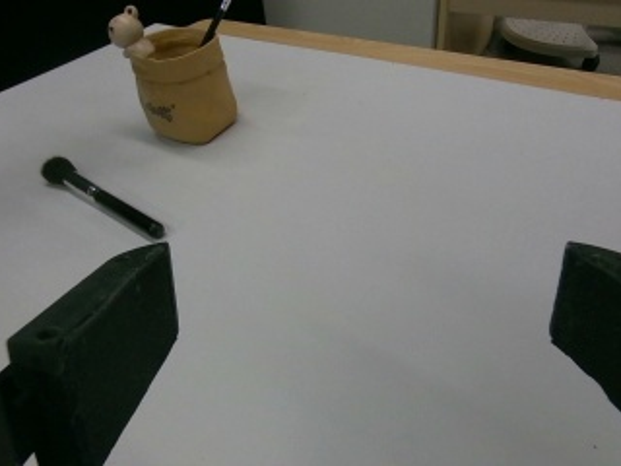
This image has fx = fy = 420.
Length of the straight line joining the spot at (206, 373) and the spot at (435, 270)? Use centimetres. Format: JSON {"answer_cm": 13.7}
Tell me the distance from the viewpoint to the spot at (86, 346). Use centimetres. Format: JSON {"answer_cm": 6.5}
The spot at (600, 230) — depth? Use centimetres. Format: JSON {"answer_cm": 24.7}
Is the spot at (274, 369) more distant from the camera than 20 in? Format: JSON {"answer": false}
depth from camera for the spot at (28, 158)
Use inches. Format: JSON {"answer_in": 15.6}
